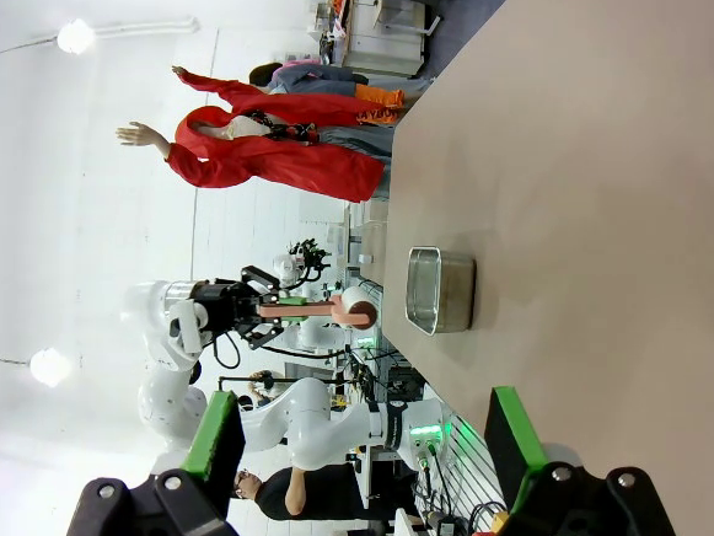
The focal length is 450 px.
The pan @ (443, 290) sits 0.59 m from the camera.
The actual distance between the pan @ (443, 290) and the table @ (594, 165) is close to 0.29 m.
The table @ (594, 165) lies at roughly 0.35 m from the camera.
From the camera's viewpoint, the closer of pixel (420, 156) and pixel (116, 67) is pixel (420, 156).
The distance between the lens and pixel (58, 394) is 4.13 m.
